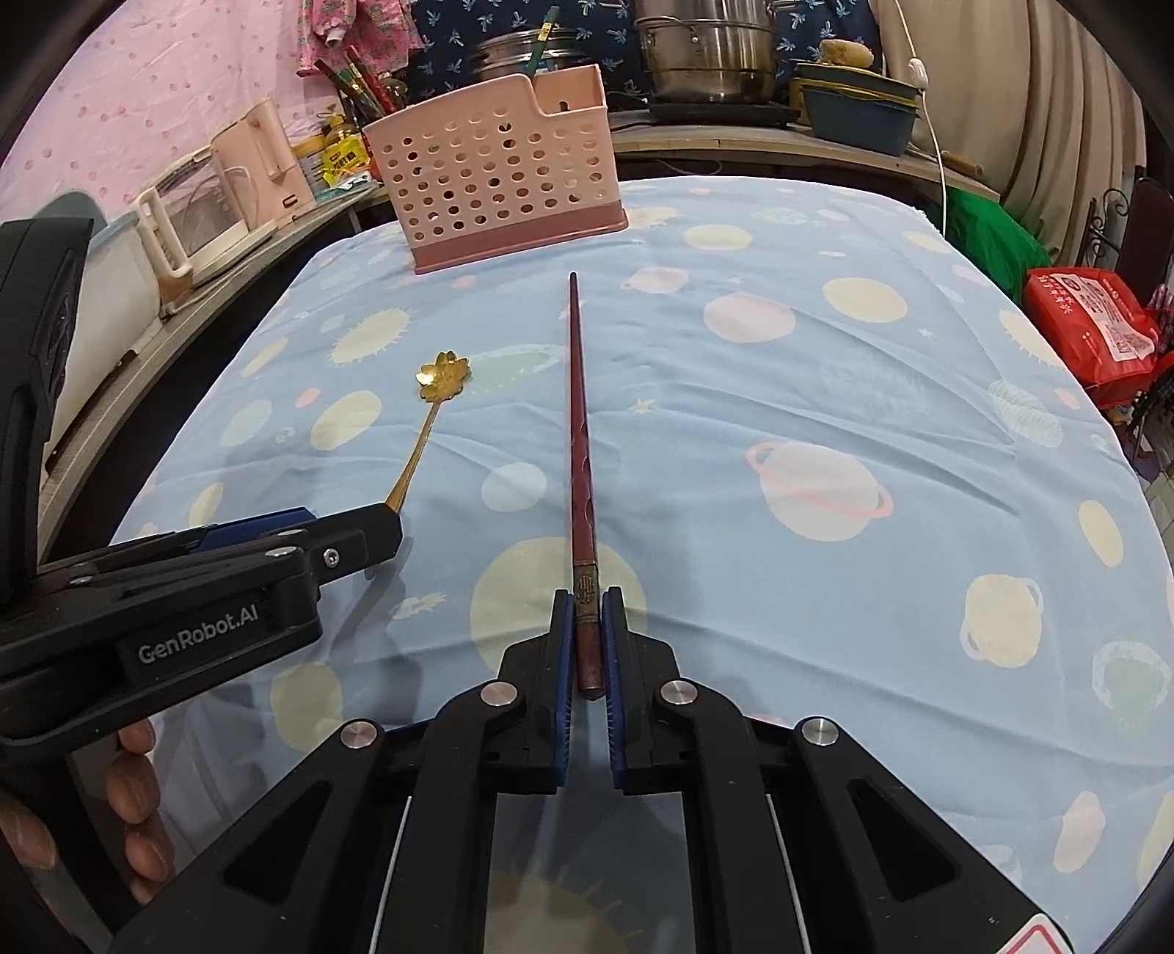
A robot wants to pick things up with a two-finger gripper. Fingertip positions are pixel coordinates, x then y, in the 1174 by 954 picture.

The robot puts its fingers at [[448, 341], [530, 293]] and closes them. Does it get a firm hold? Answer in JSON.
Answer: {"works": false, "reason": "misses"}

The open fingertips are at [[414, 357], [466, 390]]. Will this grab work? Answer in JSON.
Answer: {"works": false, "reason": "slips"}

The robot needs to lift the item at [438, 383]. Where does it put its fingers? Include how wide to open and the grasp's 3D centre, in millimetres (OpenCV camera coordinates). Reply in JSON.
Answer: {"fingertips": [[384, 409], [505, 346]], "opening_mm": 69, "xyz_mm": [-73, -58, 213]}

